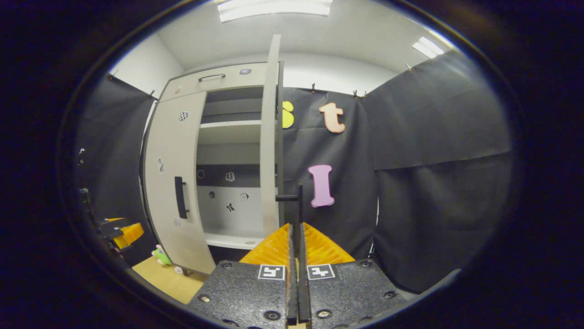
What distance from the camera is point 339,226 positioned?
965mm

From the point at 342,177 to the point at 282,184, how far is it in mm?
712

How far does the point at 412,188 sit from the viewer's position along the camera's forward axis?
25.07 inches

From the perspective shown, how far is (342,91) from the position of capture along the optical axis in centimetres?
108.4

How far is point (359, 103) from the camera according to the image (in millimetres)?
1063

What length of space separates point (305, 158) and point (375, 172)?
0.566 metres

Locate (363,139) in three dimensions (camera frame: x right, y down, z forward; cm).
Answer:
(54.3, -24.8, 101.6)

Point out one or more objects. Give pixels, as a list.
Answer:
- small green toy (160, 256)

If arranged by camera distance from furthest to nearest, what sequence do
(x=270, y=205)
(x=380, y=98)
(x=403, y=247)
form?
1. (x=380, y=98)
2. (x=403, y=247)
3. (x=270, y=205)

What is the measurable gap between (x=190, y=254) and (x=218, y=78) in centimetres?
76.4

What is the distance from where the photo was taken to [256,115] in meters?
0.665

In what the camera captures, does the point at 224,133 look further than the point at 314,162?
No

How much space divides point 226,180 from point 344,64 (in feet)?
5.550

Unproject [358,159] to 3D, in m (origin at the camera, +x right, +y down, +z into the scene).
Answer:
(0.487, -0.070, 1.003)

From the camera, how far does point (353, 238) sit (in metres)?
0.965

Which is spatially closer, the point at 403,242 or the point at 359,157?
the point at 403,242

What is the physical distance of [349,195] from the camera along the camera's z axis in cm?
98.2

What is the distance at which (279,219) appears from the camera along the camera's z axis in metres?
0.386
